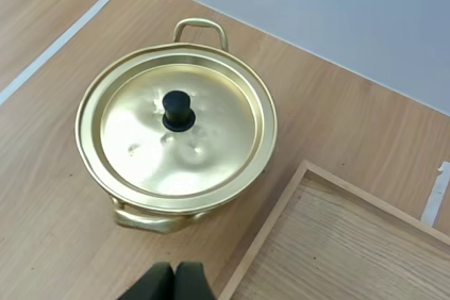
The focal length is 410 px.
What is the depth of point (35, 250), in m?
0.369
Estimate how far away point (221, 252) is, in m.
0.374
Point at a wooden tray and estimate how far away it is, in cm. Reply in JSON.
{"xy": [365, 299], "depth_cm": 34.9}
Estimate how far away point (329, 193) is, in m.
0.394
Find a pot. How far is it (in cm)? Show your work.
Pixel: (176, 121)
Edges: (95, 179), (258, 77)
Apparent span = sqrt((258 - 95)^2 + (179 - 77)^2) = 192 px
Physical span ≈ 16.8 cm
Distance = focal length * physical span / apparent span = 410 * 16.8 / 192 = 35.9 cm
